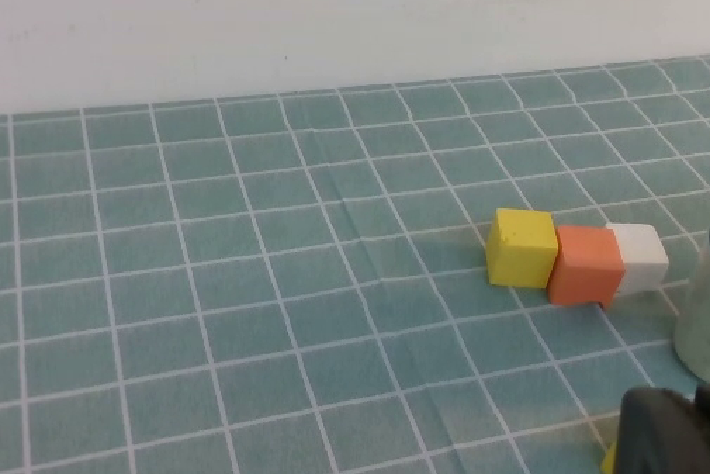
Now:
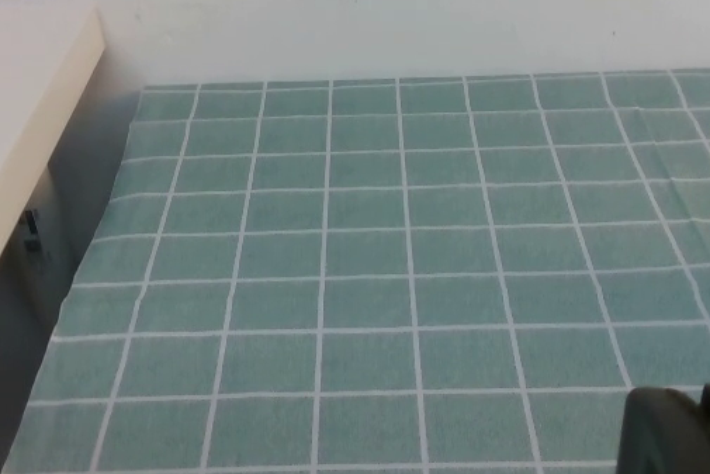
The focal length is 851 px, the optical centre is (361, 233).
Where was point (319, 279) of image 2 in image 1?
[19, 344]
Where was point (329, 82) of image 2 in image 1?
[8, 117]
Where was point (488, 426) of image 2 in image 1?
[196, 470]
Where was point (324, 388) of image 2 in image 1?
[34, 461]
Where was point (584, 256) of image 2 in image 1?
[272, 286]
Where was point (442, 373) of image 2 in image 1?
[150, 425]
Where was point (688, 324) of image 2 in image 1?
[361, 340]
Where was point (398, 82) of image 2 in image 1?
[83, 113]
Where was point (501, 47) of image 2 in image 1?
[182, 74]
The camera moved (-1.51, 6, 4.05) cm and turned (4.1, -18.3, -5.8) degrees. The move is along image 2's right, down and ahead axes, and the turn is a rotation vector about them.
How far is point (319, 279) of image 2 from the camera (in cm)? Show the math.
Same point in image 1: (19, 344)
Lens distortion: small
Corrected for the turn = (19, 344) rotated by (-4.1, 18.3, 5.8) degrees = (294, 377)
Parallax in y = 377 - 279 = 98 px
Pixels from centre = 377 - 233 = 144 px
Depth = (focal length * move down - pixels from centre * move ahead) / parallax = (851 * 6 - 144 * 4.05) / 98 = (5106 - 583.2) / 98 = 4522.8 / 98 = 46.2 cm
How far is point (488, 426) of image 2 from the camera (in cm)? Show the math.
Same point in image 1: (196, 470)
Lens distortion: small
Corrected for the turn = (196, 470) rotated by (-4.1, 18.3, 5.8) degrees = (443, 529)
Parallax in y = 529 - 426 = 103 px
Pixels from centre = 529 - 233 = 296 px
Depth = (focal length * move down - pixels from centre * move ahead) / parallax = (851 * 6 - 296 * 4.05) / 103 = (5106 - 1198.8) / 103 = 3907.2 / 103 = 37.9 cm
